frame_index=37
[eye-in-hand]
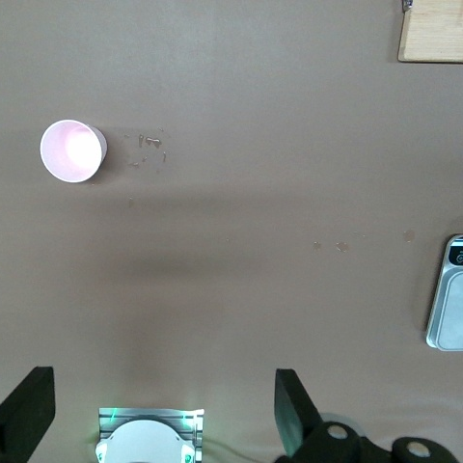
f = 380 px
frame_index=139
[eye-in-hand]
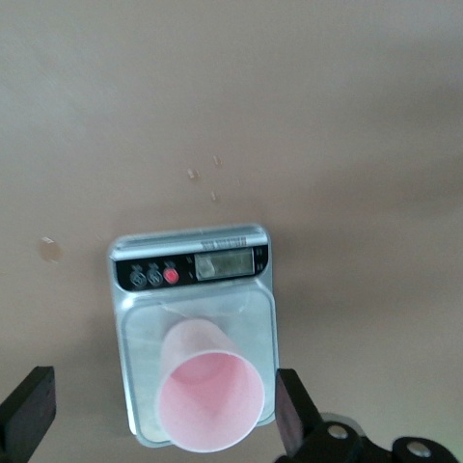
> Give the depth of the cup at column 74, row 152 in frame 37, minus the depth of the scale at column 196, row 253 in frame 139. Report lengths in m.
0.188 metres
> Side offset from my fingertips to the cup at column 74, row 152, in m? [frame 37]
0.155 metres to the left
